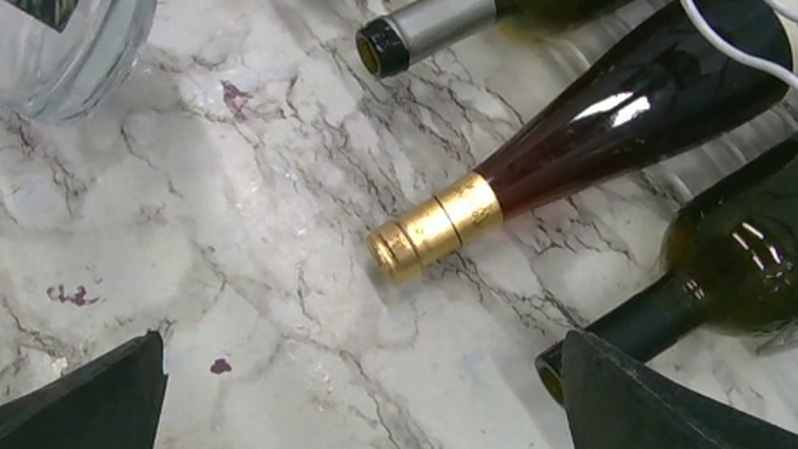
If the dark green bottle located at column 769, row 241 were picked up and set down at the gold cap located at column 410, row 241, it would have traveled across the image to the left.
In image terms, the vertical direction the wine bottle located at column 665, row 92 must move to reach the gold cap located at column 410, row 241 is down.
The side of the image the gold cap located at column 410, row 241 must move toward to reach the wine bottle located at column 665, row 92 is the right.
The wine bottle located at column 665, row 92 is the target; the vertical direction the dark green bottle located at column 769, row 241 needs to travel in the image is up.
